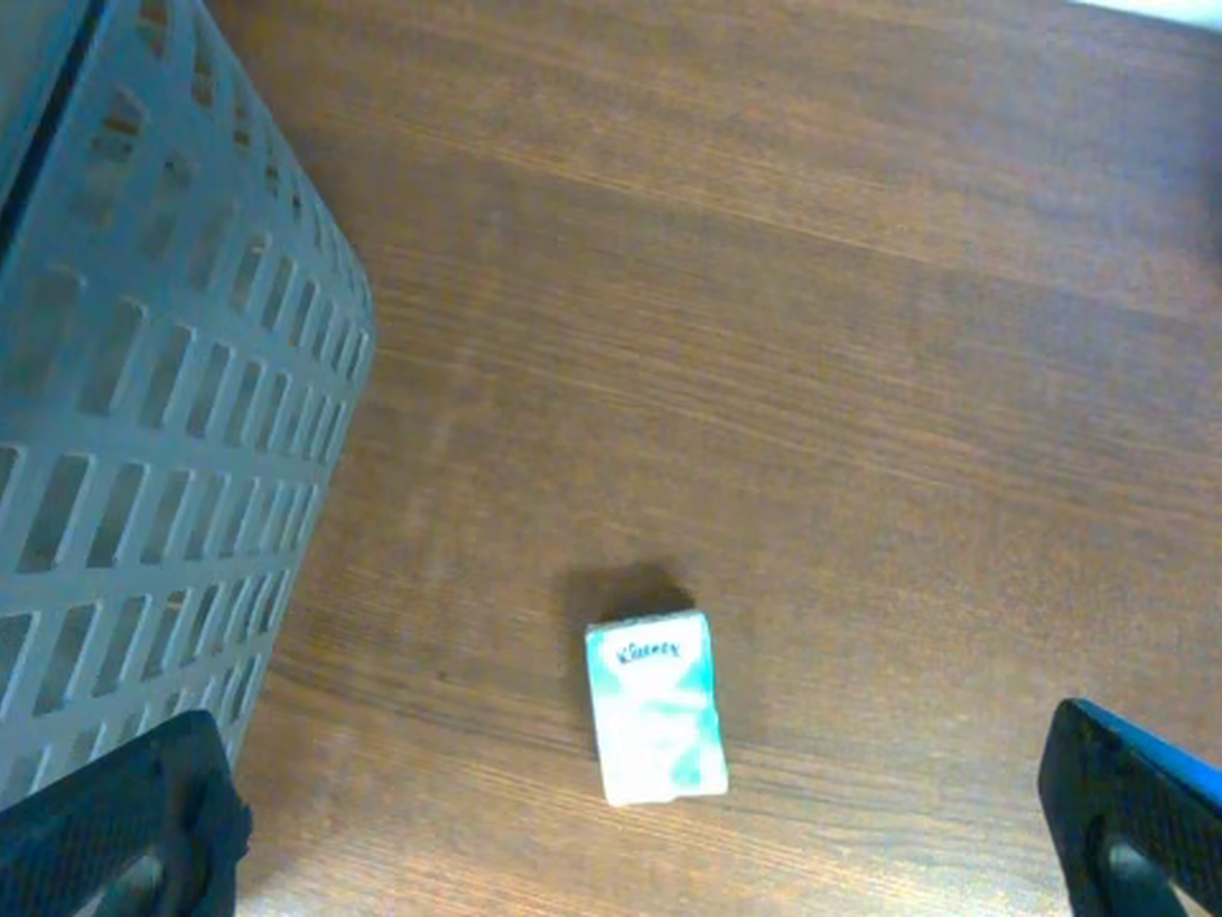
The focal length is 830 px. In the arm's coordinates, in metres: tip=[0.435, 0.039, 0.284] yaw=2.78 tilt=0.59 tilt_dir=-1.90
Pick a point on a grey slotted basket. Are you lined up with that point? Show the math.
Grey slotted basket: pixel (54, 436)
Where the gripper would land: (650, 619)
Offset right in the picture ~ -0.129 m
Offset up in the picture ~ 0.049 m
Picture right, in the arm's axes = (cos(yaw), sin(yaw)) = (cos(2.78), sin(2.78)) = (-0.935, 0.354)
Picture up, in the arm's axes = (-sin(yaw), cos(yaw)) = (-0.354, -0.935)
Move = offset right * picture right + offset up * picture up = -0.129 * (-0.935, 0.354) + 0.049 * (-0.354, -0.935) = (0.103, -0.091) m
New position = tip + move = (0.435, 0.039) + (0.103, -0.091) = (0.538, -0.052) m
Length of the move = sqrt(0.103**2 + (-0.091)**2) = 0.137 m
Lined up (within 0.02 m)? 0.137 >= 0.02, so no
